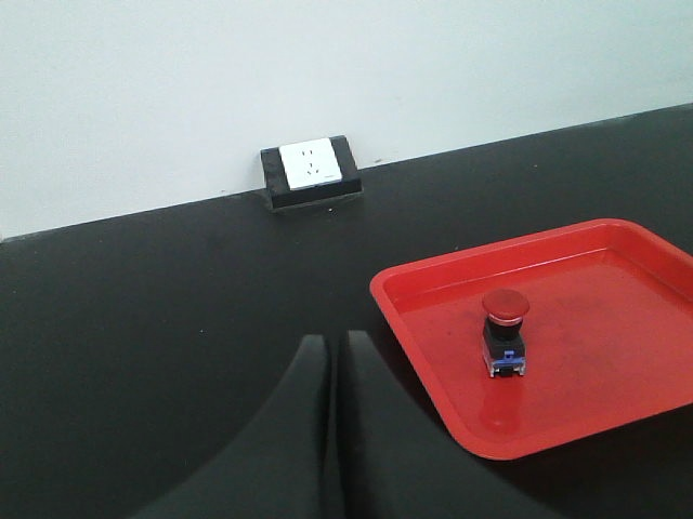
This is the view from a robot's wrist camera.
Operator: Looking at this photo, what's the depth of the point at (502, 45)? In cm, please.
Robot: 89.7 centimetres
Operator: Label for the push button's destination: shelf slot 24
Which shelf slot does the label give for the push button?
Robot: The label gives shelf slot 24.
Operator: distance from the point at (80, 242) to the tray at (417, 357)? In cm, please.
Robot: 58.0 centimetres
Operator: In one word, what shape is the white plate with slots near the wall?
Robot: Rectangular
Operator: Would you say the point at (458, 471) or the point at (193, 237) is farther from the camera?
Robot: the point at (193, 237)
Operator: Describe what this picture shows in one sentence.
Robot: A red push button sits in a red tray on a black tabletop, with a power outlet near a pale wall and dark gripper fingers in the foreground.
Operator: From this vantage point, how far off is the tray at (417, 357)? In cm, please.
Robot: 47.5 centimetres
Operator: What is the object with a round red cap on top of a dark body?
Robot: It looks like a red mushroom-head push button.
